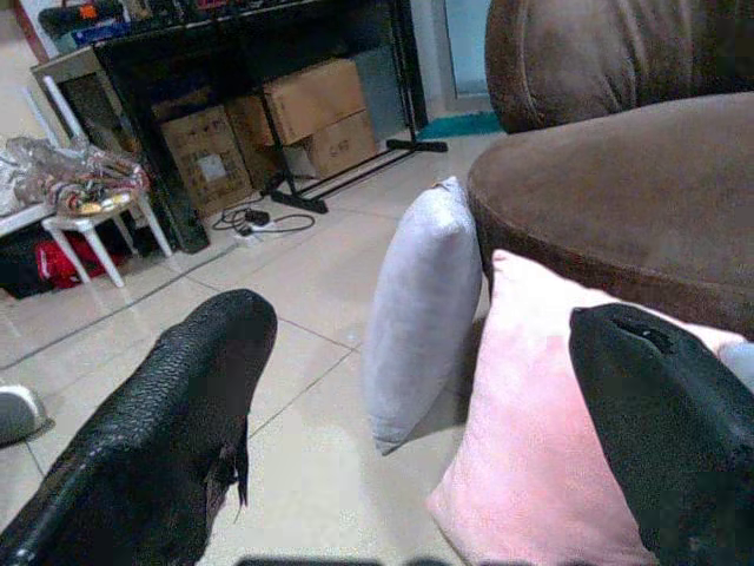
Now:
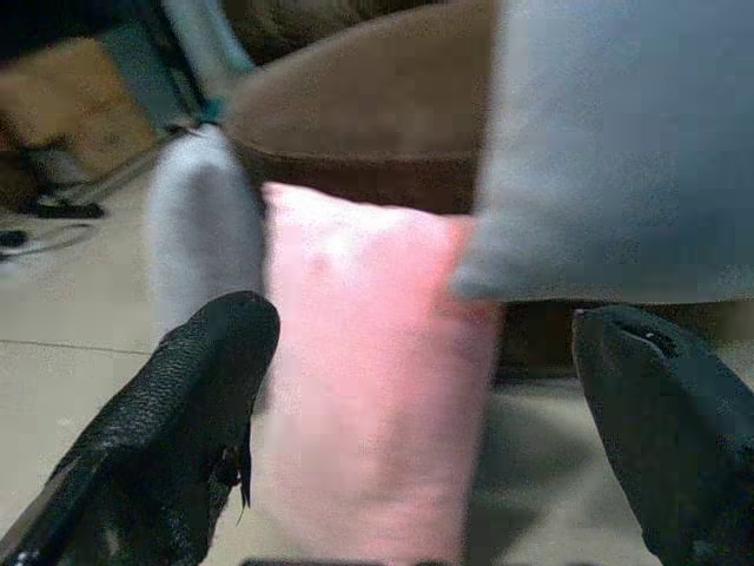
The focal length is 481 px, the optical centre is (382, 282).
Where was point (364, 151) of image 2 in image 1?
[607, 253]
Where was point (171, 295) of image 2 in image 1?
[395, 318]
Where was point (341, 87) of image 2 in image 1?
[595, 188]
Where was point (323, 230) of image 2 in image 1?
[552, 314]
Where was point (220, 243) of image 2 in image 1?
[448, 289]
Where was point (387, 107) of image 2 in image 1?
[639, 221]
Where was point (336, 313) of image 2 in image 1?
[549, 390]
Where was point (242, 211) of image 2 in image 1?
[472, 266]
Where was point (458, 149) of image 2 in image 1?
[706, 278]
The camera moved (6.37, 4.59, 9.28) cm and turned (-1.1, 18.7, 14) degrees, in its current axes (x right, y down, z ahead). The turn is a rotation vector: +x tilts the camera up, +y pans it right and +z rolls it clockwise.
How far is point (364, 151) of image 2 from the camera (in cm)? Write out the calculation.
Match in image 1: (607, 253)
Lens distortion: small
Corrected for the turn = (607, 253) rotated by (1.1, -18.7, -14) degrees = (424, 216)
Shift in y = 216 - 151 = 65 px
Pixels from centre = 216 - 282 = -66 px
Depth = (focal length · move down - pixels from centre · move ahead) / shift = (481 · 4.59 - (-66) · 9.28) / 65 = (2207.79 - (-612.48)) / 65 = 2820.27 / 65 = 43.4 cm
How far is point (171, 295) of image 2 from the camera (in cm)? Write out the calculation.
Match in image 1: (395, 318)
Lens distortion: small
Corrected for the turn = (395, 318) rotated by (1.1, -18.7, -14) degrees = (243, 325)
Shift in x = 243 - 171 = 72 px
Pixels from centre = 243 - 382 = -139 px
Depth = (focal length · move right - pixels from centre · move ahead) / shift = (481 · 6.37 - (-139) · 9.28) / 72 = (3063.97 - (-1289.92)) / 72 = 4353.89 / 72 = 60.5 cm
